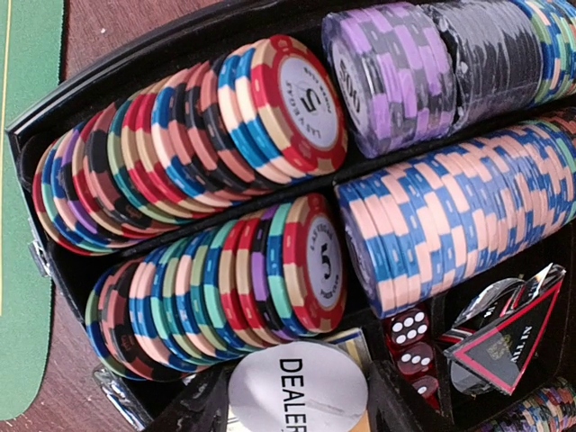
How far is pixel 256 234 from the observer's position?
0.238 ft

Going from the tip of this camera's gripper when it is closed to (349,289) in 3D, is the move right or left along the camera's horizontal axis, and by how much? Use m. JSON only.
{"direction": "right", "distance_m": 0.017}

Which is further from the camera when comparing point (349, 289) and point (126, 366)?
point (349, 289)

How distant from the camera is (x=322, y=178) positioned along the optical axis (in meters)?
0.08

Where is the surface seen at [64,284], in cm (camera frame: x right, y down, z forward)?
(-6.5, 2.0, 6.8)

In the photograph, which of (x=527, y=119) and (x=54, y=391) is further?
(x=54, y=391)

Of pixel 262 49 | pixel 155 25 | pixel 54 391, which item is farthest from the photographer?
pixel 54 391

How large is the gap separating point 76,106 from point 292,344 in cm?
9.5

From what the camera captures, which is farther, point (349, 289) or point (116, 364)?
point (349, 289)

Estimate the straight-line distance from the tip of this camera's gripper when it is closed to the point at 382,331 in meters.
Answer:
0.03

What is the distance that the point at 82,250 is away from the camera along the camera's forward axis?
0.239 ft

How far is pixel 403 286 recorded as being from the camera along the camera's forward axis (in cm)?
6.6

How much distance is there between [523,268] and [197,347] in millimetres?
139

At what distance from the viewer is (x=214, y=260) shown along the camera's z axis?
0.07 meters

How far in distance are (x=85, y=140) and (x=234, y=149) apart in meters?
0.04

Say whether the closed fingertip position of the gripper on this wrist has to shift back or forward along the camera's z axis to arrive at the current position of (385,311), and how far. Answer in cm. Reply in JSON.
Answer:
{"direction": "back", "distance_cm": 2.2}

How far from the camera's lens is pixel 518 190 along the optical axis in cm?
6.4

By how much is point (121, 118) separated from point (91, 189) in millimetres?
19

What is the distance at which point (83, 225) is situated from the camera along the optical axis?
0.07m

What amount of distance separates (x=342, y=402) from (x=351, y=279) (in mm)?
42

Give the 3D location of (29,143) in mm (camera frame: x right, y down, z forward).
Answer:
(-78, -21, 66)

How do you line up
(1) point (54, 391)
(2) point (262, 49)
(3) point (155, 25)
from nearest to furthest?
(2) point (262, 49)
(3) point (155, 25)
(1) point (54, 391)

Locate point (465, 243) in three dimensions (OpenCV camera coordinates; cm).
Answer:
(4.1, 0.7, 6.5)

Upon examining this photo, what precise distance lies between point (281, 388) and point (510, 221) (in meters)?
0.08

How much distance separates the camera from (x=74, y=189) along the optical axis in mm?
65

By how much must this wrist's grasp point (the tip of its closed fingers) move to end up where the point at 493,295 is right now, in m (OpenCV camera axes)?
(0.083, -0.020, 0.015)

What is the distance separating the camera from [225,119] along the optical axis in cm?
6.4
